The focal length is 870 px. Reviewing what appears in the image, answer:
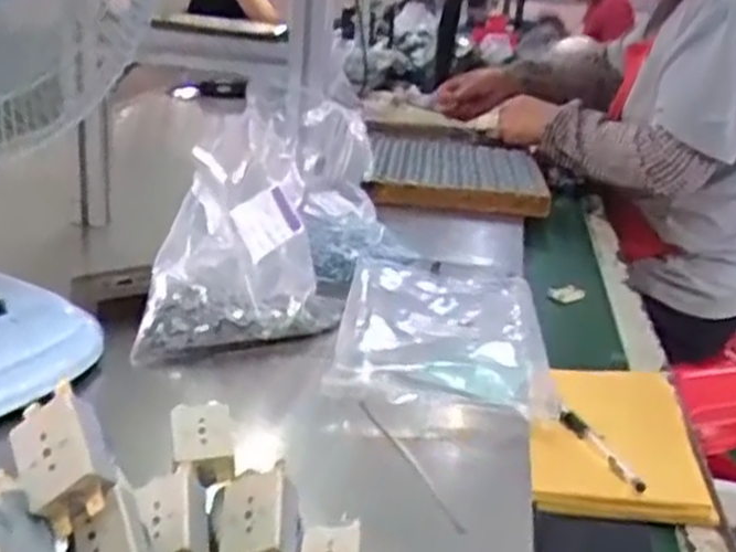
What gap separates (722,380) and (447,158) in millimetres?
655

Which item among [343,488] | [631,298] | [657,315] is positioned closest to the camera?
[343,488]

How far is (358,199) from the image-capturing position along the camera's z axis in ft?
3.384

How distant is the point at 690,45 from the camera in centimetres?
131.3

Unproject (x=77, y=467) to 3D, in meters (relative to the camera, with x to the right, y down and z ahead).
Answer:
(-0.102, 0.068, 0.314)

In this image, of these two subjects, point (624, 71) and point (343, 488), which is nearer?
point (343, 488)

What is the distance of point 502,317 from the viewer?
84.3 cm

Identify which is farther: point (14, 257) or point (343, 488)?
point (14, 257)

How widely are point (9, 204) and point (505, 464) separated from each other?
0.739 metres

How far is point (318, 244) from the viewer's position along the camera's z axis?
3.122ft

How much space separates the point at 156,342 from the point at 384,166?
2.956ft

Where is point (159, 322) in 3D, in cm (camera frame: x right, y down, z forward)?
(-18.0, 4.1, 76.3)

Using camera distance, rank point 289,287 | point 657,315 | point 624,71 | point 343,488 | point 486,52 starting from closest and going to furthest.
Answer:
point 343,488
point 289,287
point 657,315
point 624,71
point 486,52

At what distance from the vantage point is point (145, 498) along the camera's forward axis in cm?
36.1

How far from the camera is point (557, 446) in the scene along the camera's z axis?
659 millimetres

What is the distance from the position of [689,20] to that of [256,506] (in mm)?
1121

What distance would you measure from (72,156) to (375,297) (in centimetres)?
46.3

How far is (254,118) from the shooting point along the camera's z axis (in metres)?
0.884

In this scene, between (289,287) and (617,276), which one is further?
(617,276)

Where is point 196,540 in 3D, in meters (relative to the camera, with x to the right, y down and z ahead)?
(-0.068, 0.105, 0.350)

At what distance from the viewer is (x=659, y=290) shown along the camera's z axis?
1467mm

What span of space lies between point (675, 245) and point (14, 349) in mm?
1132

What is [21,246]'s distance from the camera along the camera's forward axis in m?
1.122
